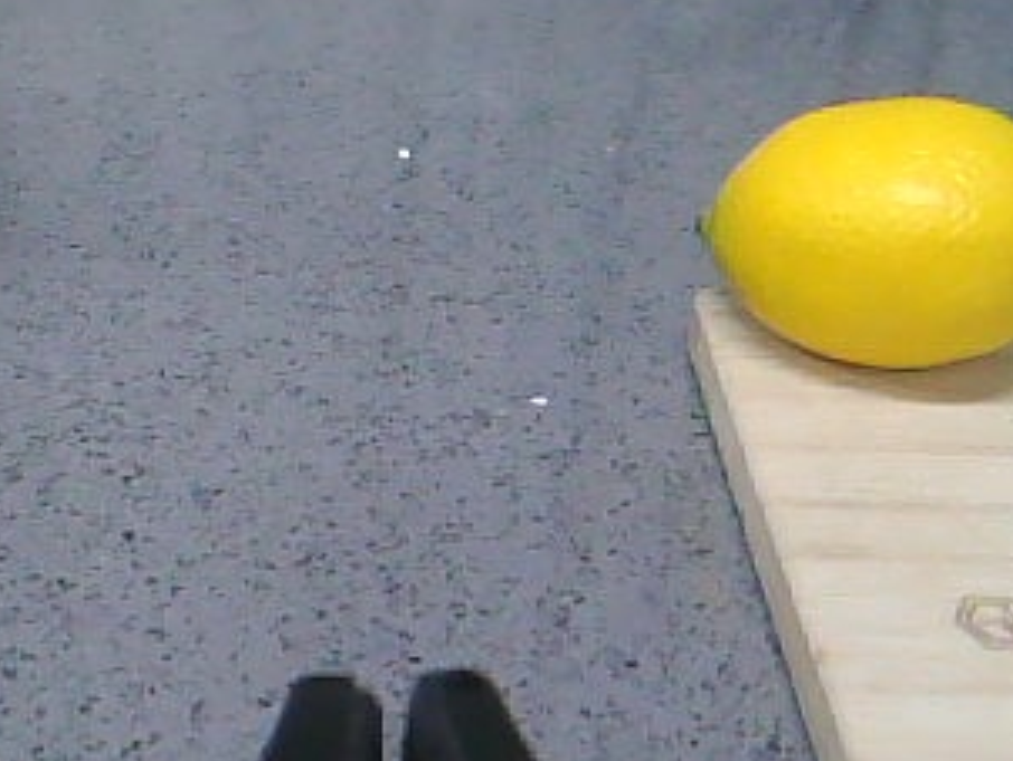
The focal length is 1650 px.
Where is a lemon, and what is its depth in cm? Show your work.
Position in the image: (903, 232)
Edges: (836, 106), (962, 358)
Size in pixels = √((962 - 836)² + (358 - 106)²) = 282 px
Real size ≈ 6.8 cm
Distance from the camera = focal length × real size / size in pixels = 1650 × 6.8 / 282 = 39.8 cm
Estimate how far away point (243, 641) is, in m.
0.353
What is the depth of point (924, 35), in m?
0.673
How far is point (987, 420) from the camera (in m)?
0.400
